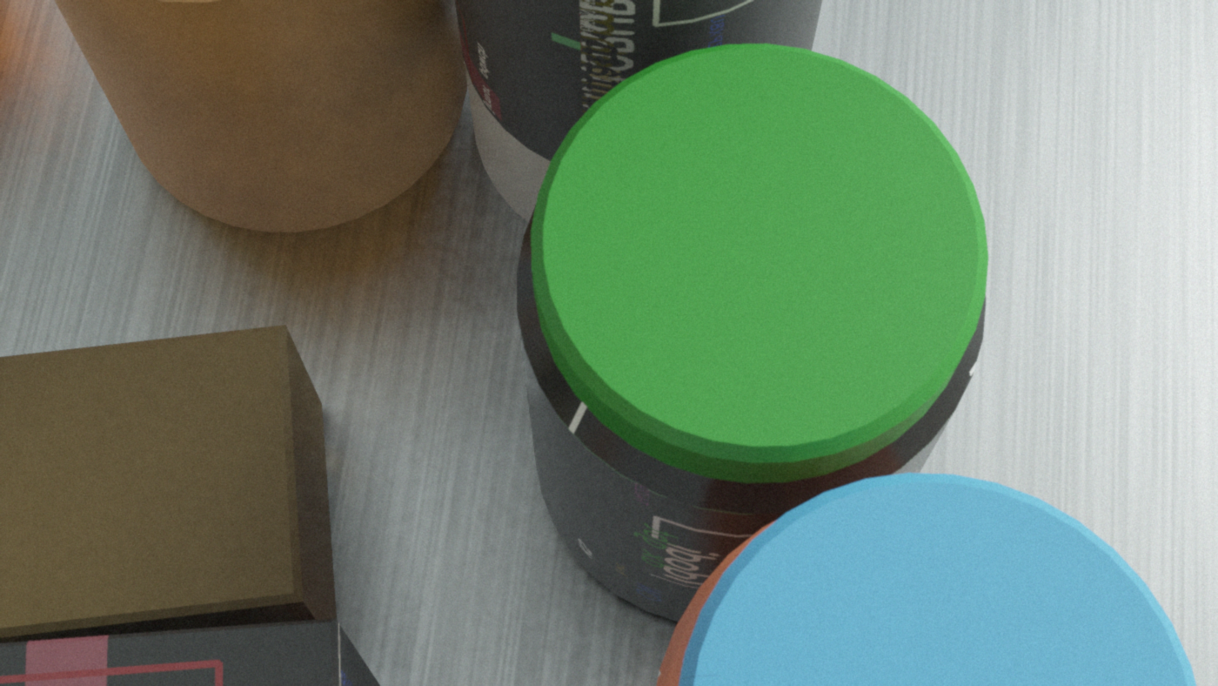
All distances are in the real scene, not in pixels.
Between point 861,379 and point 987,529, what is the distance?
0.111ft

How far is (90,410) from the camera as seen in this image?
34.1cm

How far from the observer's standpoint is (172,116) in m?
0.36

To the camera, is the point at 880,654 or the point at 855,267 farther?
the point at 855,267

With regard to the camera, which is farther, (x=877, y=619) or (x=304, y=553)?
(x=304, y=553)

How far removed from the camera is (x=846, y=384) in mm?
276

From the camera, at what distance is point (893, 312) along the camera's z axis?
0.28m

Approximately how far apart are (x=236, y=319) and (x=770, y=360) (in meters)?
0.17

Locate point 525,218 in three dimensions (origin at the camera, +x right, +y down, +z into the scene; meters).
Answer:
(-0.019, -0.028, 0.410)

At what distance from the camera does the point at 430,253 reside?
1.338 ft

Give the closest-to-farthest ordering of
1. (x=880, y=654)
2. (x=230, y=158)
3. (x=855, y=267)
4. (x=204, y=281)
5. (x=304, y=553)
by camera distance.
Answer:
1. (x=880, y=654)
2. (x=855, y=267)
3. (x=304, y=553)
4. (x=230, y=158)
5. (x=204, y=281)

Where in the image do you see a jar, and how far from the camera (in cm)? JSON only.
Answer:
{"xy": [739, 306], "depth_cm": 28.0}

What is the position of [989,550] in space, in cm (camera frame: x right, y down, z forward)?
(5.4, 2.9, 25.3)

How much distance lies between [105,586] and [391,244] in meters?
0.11

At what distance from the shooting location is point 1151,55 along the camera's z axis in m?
0.43

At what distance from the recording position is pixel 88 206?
0.41 m

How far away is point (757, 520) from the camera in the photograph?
29.3 centimetres

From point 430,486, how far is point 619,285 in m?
0.12
